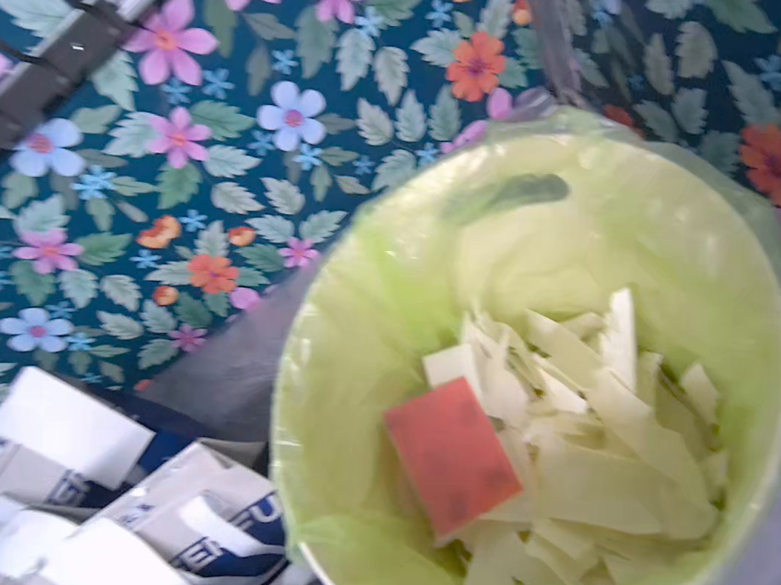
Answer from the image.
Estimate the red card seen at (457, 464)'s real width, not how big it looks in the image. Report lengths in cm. About 6.8 cm.
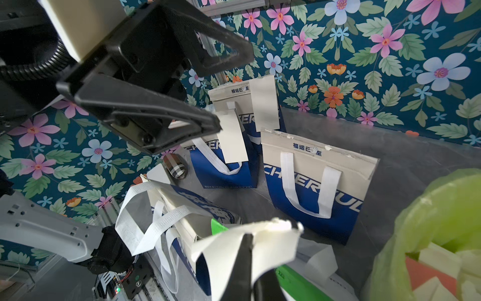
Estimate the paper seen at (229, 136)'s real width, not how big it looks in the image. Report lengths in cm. About 6.5 cm.
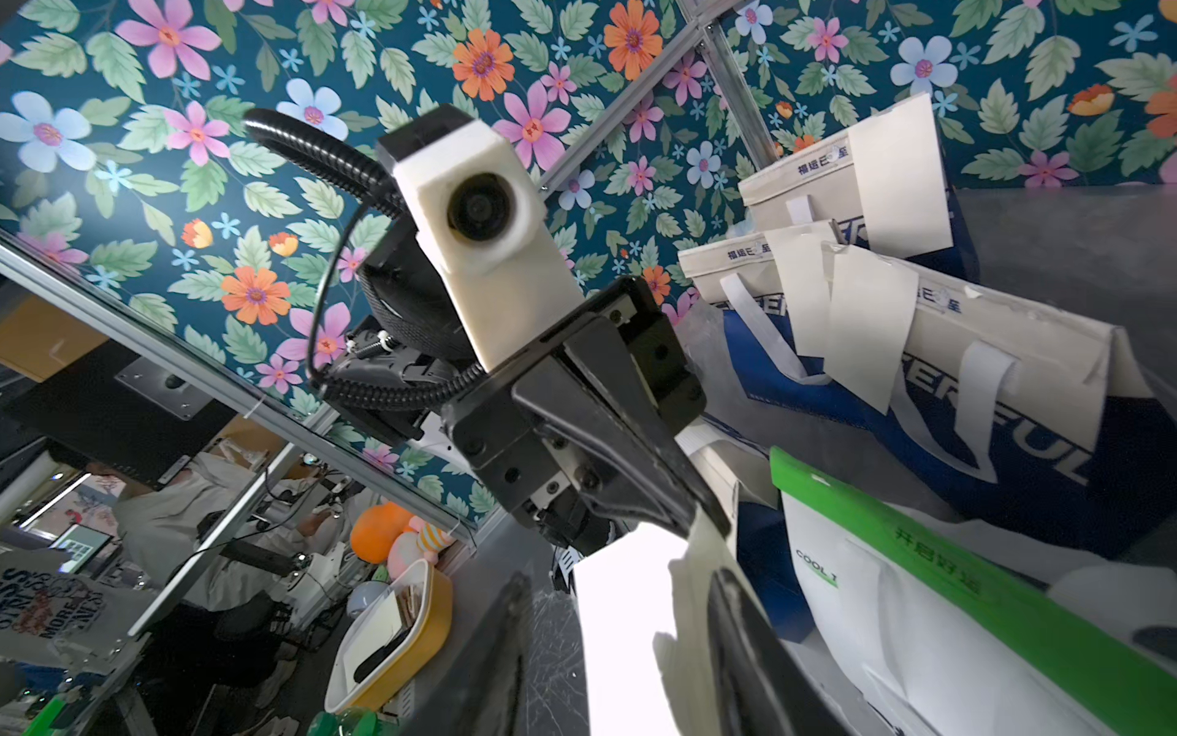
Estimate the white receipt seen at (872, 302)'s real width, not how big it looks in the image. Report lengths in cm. About 6.5 cm.
